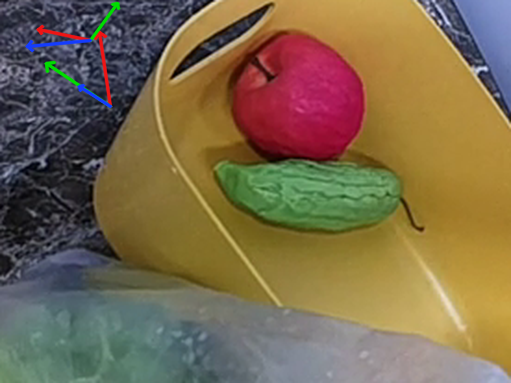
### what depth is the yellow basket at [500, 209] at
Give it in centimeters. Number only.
39.3

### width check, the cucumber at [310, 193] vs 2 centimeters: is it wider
yes

